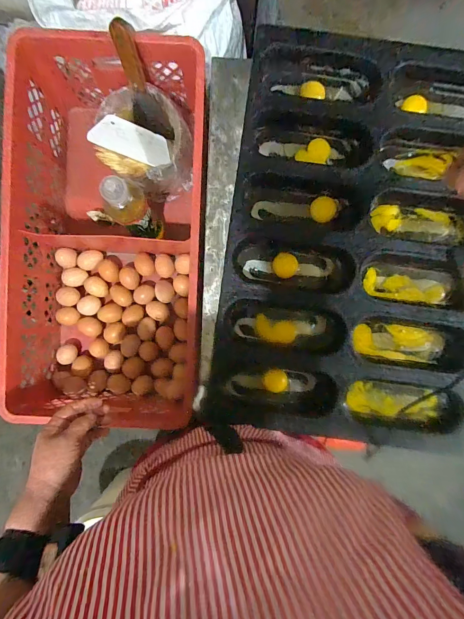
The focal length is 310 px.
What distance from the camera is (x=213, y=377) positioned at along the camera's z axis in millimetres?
495

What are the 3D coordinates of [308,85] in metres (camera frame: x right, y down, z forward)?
(0.119, -0.348, 0.507)

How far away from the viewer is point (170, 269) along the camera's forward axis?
0.68 m

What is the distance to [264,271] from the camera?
1.676ft

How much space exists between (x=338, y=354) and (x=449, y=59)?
1.608 ft

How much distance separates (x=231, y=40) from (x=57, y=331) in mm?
695

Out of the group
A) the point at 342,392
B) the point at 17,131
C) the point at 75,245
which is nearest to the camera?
the point at 342,392

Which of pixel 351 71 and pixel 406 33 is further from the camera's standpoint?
pixel 406 33

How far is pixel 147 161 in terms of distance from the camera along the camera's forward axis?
617mm

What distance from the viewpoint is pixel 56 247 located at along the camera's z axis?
655mm

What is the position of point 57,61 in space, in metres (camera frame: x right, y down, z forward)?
(-0.319, -0.452, 0.586)

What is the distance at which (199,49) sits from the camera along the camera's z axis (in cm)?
54.1

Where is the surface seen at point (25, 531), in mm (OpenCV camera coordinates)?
(-220, 236, 320)

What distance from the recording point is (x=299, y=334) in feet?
1.69

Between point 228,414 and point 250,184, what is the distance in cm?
36.5

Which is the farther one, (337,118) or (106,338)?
(106,338)

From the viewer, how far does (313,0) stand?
0.56 m

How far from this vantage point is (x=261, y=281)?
50.5 centimetres

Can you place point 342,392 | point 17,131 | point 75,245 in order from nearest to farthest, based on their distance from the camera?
1. point 342,392
2. point 17,131
3. point 75,245

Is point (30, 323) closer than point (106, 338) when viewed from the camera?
Yes

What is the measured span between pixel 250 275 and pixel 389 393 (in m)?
0.30

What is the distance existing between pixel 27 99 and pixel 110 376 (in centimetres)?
53.7

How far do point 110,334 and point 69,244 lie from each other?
0.677 feet
